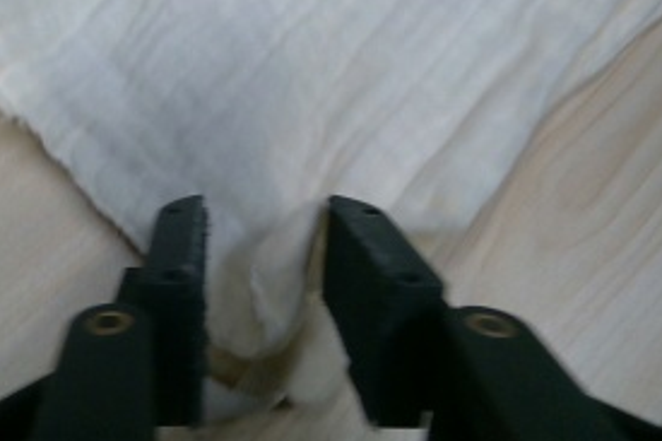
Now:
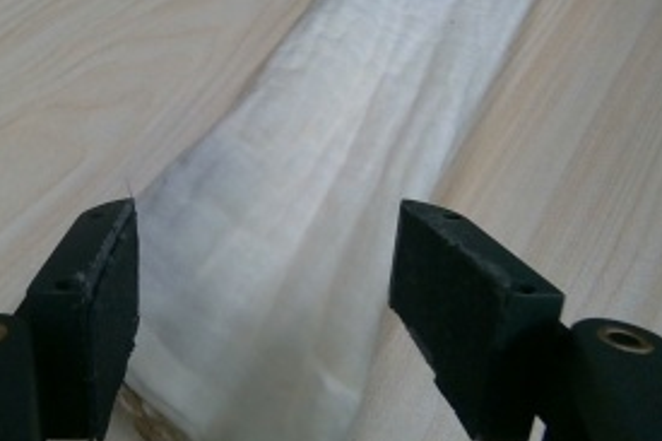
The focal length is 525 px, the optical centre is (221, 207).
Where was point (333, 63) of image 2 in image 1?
out of view
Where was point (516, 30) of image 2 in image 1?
out of view
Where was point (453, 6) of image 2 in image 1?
out of view
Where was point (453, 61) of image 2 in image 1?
out of view
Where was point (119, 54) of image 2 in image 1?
out of view
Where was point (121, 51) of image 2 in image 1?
out of view
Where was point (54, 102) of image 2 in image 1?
out of view
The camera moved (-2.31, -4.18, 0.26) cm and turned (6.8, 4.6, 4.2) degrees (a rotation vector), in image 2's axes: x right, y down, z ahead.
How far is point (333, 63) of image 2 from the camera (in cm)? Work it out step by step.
In image 1: out of view, so can't triangulate
Depth by eye ≈ 19.0 cm
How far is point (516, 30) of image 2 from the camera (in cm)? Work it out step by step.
In image 1: out of view, so can't triangulate
Depth by eye ≈ 20.4 cm
